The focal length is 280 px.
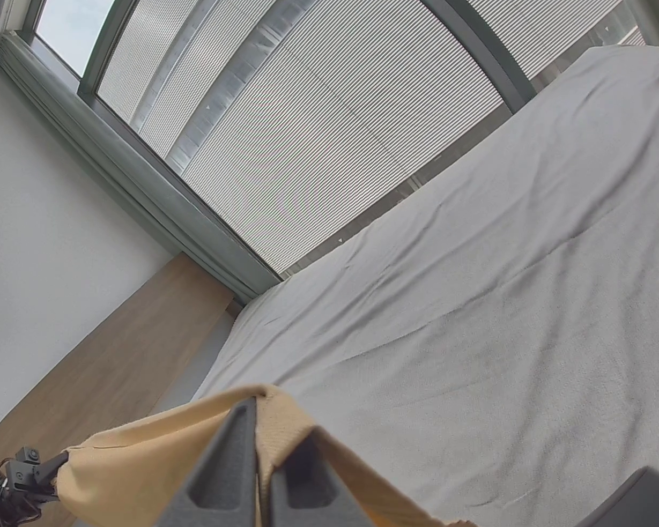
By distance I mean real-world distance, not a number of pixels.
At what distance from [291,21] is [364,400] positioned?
130.3 centimetres

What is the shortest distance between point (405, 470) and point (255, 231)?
127.8cm

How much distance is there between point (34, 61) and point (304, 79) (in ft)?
5.400

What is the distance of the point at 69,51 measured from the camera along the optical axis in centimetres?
95.2

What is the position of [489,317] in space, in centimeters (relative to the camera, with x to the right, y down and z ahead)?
(25.2, 8.3, 41.6)

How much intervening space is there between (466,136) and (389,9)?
0.585 m

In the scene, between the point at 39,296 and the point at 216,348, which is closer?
the point at 39,296

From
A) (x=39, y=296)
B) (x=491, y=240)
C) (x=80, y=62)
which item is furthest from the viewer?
(x=80, y=62)

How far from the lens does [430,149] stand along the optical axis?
110.7 centimetres

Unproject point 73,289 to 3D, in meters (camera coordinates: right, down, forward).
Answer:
(-1.082, 0.123, 0.865)

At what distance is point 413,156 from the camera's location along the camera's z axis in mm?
1132

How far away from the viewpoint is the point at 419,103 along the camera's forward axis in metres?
1.027

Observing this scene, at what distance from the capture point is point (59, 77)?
893 millimetres

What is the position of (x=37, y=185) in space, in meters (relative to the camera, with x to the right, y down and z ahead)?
(-1.450, -0.401, 0.880)

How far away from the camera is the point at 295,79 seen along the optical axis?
1025mm

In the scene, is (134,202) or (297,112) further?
(134,202)

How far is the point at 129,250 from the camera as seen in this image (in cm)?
119.4

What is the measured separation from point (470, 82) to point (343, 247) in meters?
0.847

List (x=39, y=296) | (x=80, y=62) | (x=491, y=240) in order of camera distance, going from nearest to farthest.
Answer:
(x=491, y=240), (x=39, y=296), (x=80, y=62)

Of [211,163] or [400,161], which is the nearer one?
[400,161]

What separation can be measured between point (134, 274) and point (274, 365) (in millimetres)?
930

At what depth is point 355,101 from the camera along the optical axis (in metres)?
1.052

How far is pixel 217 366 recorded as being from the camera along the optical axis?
1.044m
